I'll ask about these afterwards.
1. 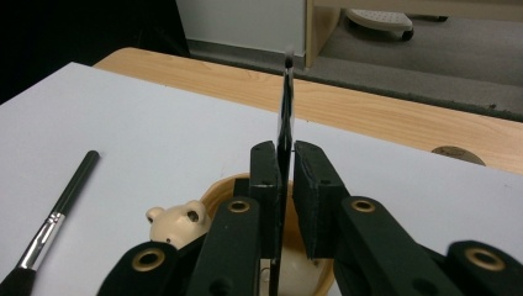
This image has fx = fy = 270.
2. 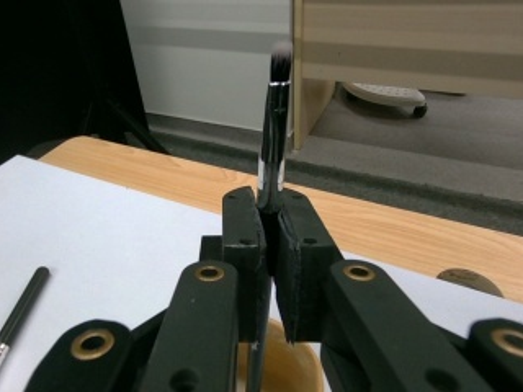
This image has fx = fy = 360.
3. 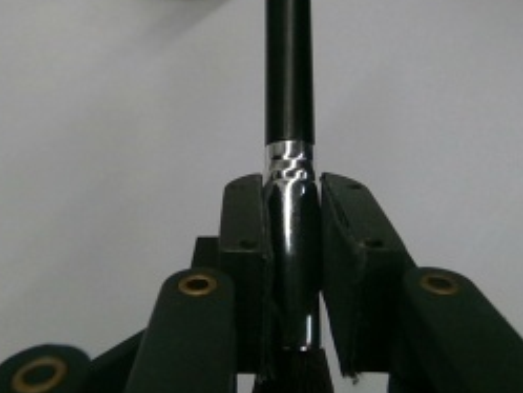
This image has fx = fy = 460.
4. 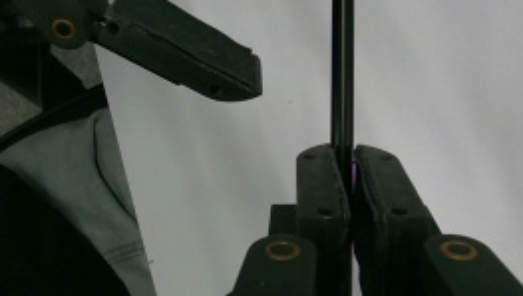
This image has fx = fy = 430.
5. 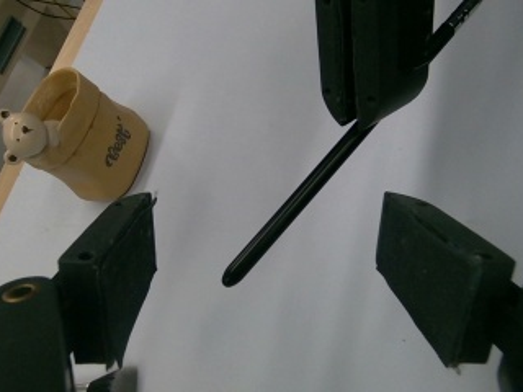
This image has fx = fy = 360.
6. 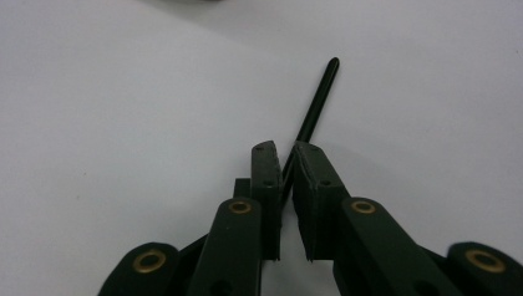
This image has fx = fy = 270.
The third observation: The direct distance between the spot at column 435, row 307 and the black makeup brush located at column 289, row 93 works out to 4.8 cm.
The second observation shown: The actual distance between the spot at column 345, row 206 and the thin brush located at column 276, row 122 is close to 31.6 cm.
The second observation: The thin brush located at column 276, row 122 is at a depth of 8.9 cm.
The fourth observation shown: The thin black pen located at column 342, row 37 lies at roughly 8.7 cm from the camera.
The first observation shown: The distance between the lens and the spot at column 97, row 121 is 32.4 cm.
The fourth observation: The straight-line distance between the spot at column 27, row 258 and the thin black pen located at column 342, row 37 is 27.1 cm.
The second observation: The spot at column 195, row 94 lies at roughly 152.9 cm from the camera.
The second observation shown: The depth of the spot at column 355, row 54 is 125.8 cm.
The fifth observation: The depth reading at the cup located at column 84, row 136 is 24.1 cm.
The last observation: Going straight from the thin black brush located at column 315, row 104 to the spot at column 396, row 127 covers 3.8 cm.
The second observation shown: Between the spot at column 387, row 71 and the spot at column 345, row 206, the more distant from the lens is the spot at column 387, row 71.
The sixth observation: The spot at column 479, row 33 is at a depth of 14.4 cm.
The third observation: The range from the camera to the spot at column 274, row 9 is 9.5 cm.
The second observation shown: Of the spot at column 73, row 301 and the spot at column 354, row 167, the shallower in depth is the spot at column 73, row 301.
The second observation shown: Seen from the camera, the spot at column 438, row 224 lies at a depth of 36.7 cm.
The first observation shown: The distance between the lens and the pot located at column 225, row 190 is 14.0 cm.
